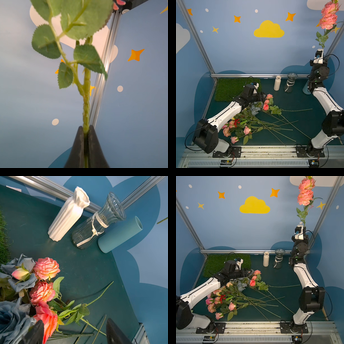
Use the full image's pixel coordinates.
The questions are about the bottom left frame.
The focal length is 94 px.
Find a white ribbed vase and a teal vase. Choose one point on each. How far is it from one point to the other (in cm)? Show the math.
White ribbed vase: pixel (69, 215), depth: about 27.1 cm
Teal vase: pixel (120, 234), depth: about 46.8 cm
Gap in the image plane: about 24.2 cm
Depth gap = 46.8 - 27.1 = 19.7 cm
Distance = sqrt(gap in the image plane^2 + depth gap^2) = sqrt(24.2^2 + 19.7^2) = 31.2 cm
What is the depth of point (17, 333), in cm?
11.3
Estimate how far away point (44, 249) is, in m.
0.330
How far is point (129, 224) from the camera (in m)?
0.434
